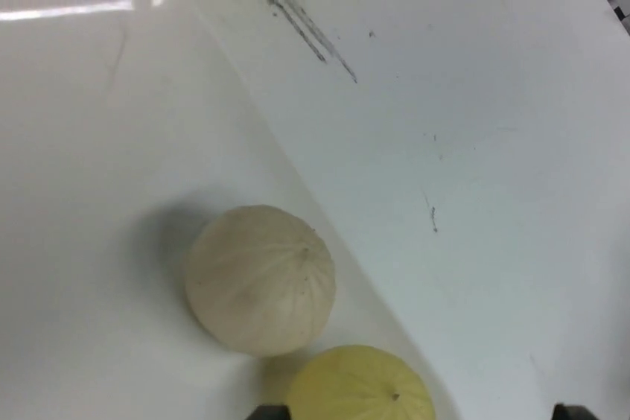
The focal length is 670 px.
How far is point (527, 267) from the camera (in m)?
0.367
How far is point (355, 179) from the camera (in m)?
0.296
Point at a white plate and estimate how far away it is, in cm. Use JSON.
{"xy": [28, 223], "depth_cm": 18.6}
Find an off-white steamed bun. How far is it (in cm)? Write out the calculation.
Position in the image: (260, 279)
Edges: (220, 342), (302, 220)
Size in pixels = sqrt((302 - 220)**2 + (342 - 220)**2) = 147 px
Real size ~ 4.6 cm
Depth = focal length * real size / size in pixels = 670 * 4.6 / 147 = 21.0 cm
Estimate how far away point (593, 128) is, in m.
0.509
